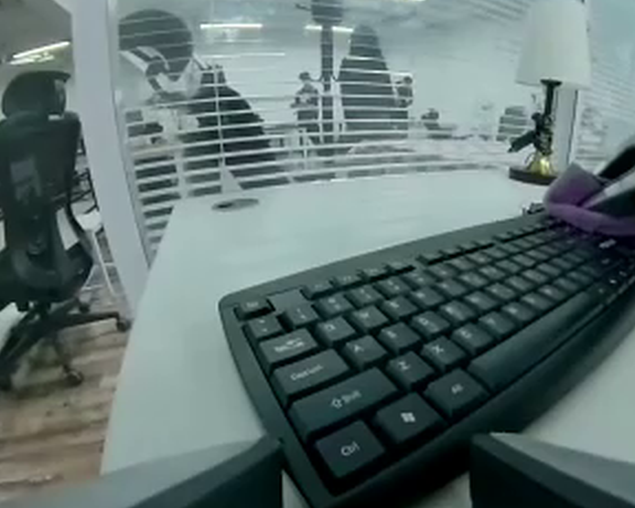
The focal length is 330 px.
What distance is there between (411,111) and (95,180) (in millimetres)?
579

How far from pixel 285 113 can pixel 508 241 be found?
1.583 ft

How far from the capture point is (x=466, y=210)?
409mm

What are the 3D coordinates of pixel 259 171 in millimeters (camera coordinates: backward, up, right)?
(-598, 147, -106)

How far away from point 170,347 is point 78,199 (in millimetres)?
2066

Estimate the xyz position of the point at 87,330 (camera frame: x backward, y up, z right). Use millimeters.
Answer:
(-1699, -395, -1288)

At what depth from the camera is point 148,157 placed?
538mm

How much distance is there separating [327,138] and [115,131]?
354mm

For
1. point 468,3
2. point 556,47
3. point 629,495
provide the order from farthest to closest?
point 468,3, point 556,47, point 629,495

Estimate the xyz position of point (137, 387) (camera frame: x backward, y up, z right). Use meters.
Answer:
(-0.159, -0.066, -0.095)

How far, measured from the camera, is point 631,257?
20.9 centimetres

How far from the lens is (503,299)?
0.134 meters

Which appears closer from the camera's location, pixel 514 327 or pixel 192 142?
pixel 514 327

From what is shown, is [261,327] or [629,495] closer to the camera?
[629,495]

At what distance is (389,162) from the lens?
65.8 cm

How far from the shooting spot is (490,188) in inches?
21.29

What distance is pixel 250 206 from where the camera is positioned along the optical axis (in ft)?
1.566

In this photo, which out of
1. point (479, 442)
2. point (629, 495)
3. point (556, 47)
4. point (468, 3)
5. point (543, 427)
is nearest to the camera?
point (629, 495)

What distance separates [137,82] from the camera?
49.7 cm

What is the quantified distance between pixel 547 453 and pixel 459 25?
2.567ft

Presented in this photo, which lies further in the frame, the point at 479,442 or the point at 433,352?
the point at 433,352

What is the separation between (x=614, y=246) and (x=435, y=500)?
281 mm

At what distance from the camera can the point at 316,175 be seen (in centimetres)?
62.9
